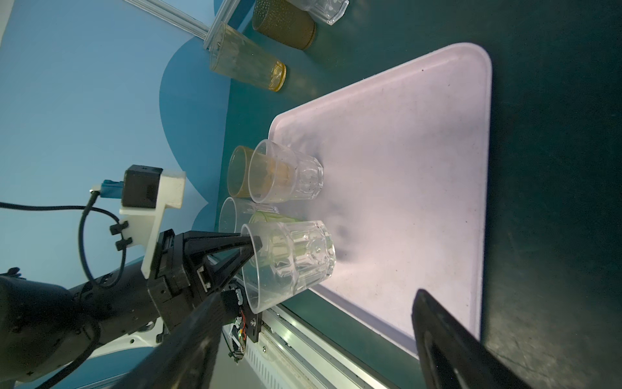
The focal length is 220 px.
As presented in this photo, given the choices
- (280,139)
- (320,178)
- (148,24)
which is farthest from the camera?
(148,24)

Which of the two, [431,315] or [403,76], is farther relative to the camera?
[403,76]

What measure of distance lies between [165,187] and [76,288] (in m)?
0.11

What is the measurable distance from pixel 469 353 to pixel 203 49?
0.95m

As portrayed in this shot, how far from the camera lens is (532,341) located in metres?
0.15

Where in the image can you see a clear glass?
[296,259]

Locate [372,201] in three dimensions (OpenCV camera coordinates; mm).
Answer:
(72, 26, 264)

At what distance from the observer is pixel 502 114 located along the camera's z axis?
180mm

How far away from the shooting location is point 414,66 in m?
0.24

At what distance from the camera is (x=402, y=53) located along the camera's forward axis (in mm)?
260

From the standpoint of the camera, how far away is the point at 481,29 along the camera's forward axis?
7.83 inches

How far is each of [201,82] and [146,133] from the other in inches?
9.27

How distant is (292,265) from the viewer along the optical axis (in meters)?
0.22

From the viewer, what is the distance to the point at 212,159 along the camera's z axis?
75.5 centimetres

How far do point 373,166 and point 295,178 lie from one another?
0.339 ft

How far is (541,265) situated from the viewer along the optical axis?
0.15m

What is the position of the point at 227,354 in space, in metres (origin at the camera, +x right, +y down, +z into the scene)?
(-0.202, 0.391, 0.517)

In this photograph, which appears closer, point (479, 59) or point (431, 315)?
point (431, 315)
